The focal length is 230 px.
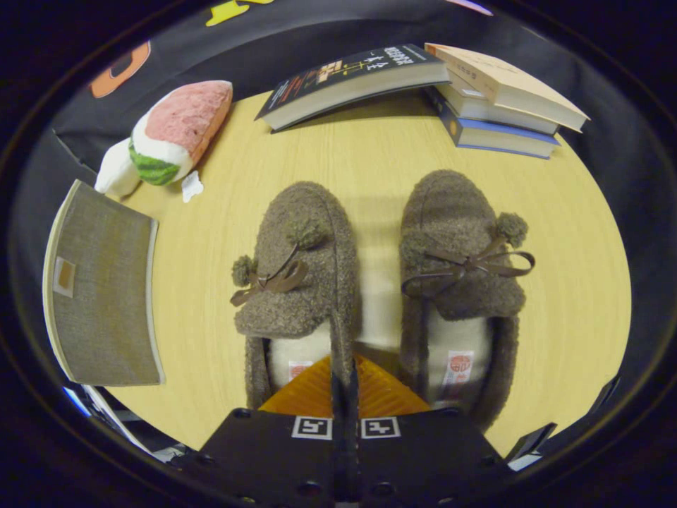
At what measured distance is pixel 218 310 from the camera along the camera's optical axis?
0.649 ft

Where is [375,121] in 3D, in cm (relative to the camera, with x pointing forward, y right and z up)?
(26.1, 4.8, 21.1)

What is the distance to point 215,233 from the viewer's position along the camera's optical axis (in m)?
0.236

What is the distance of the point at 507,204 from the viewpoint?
18.1 cm

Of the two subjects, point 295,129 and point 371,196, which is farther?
point 295,129

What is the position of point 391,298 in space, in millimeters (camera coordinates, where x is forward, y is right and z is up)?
(171, 41, -39)

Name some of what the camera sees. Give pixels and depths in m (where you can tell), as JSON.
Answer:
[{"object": "soft plush toy", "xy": [173, 134]}, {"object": "coarse woven-cloth storage box", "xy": [102, 289]}, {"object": "paper books", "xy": [430, 85]}, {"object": "table", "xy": [360, 162], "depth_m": 0.234}]

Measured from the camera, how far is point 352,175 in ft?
0.748

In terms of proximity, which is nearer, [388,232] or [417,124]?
[388,232]

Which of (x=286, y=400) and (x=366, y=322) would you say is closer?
(x=286, y=400)

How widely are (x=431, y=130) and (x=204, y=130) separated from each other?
0.335 m

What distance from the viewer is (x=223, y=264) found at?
0.711 ft

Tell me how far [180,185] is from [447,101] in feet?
1.373

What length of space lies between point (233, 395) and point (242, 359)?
0.050 m

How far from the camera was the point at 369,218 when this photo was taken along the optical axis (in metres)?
0.204

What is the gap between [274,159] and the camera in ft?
0.865

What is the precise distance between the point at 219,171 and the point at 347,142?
19.0 centimetres

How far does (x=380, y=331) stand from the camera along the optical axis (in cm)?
16.2
